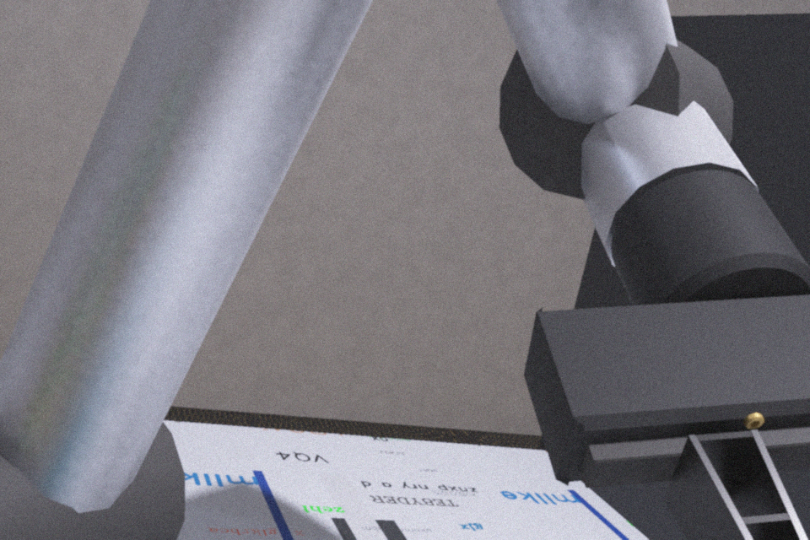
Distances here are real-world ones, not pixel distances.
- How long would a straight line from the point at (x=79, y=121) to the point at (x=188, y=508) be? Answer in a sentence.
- The distance is about 2.35 m.
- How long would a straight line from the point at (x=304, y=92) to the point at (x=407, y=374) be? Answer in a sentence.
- The distance is about 3.05 m.
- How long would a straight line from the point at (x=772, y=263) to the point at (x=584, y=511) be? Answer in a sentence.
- The distance is about 0.48 m.
